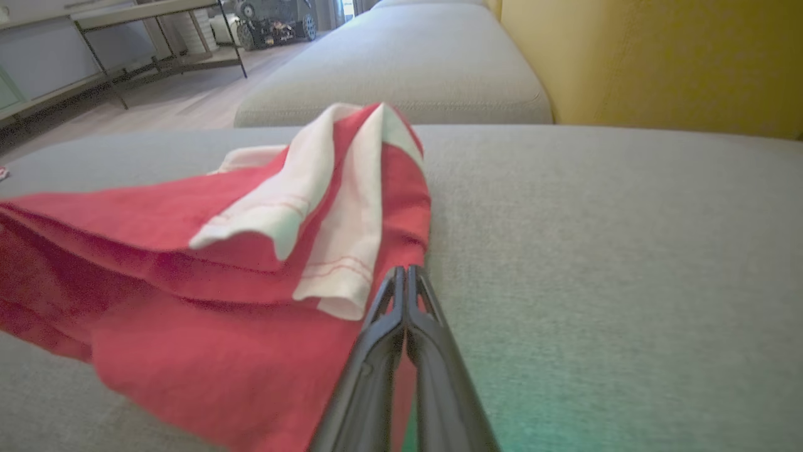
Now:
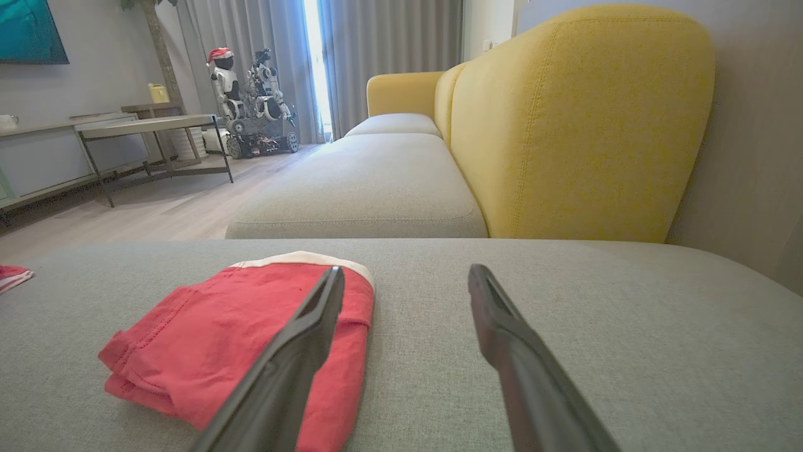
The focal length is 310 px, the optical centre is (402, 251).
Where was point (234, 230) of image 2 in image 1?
[242, 121]
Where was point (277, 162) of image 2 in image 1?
[293, 52]
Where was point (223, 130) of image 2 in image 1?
[232, 16]
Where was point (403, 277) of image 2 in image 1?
[462, 171]
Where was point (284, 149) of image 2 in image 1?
[300, 37]
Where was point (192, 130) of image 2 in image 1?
[198, 17]
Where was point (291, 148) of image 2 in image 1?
[308, 35]
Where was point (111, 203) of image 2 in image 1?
[125, 105]
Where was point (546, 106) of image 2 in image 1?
out of view
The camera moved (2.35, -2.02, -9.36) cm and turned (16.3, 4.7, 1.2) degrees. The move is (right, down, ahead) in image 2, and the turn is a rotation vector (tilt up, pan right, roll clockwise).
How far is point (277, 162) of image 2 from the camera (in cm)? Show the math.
In image 1: (293, 52)
Lens distortion: small
Without the rotation = (293, 52) rotated by (-16.3, -4.7, -1.2) degrees = (276, 158)
Parallax in y = 158 - 162 = -4 px, too small to triangulate
Depth by eye ≈ 280.1 cm
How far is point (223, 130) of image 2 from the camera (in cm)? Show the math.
In image 1: (232, 16)
Lens distortion: small
Without the rotation = (232, 16) rotated by (-16.3, -4.7, -1.2) degrees = (223, 129)
Parallax in y = 129 - 130 = -1 px, too small to triangulate
Depth by eye ≈ 319.7 cm
